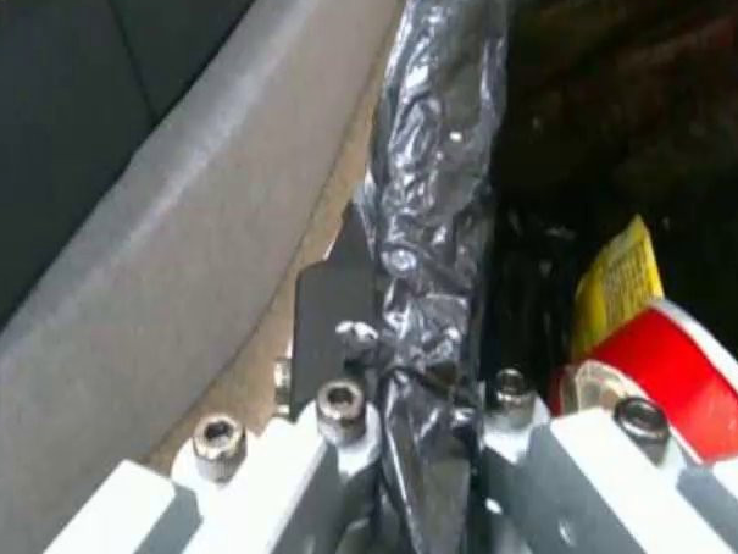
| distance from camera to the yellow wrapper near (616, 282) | 27.5 centimeters |
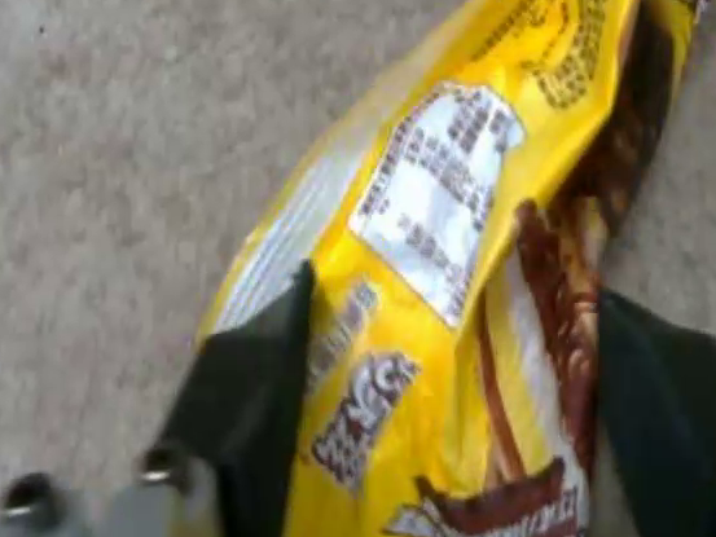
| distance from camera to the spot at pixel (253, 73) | 16.7 centimeters |
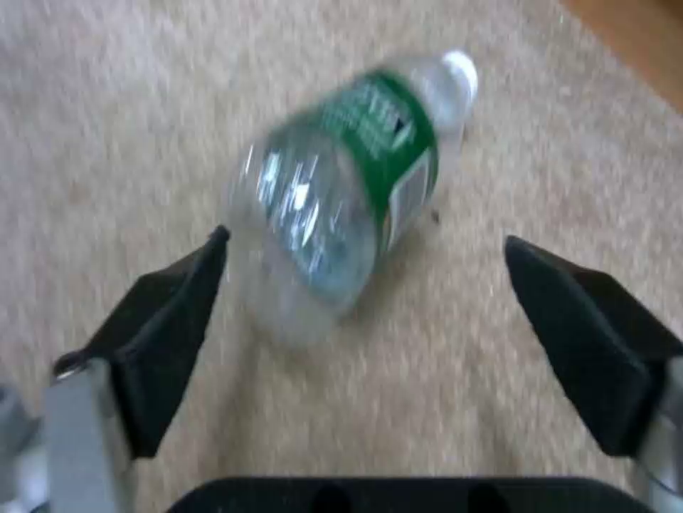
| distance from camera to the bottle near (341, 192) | 12.7 centimeters |
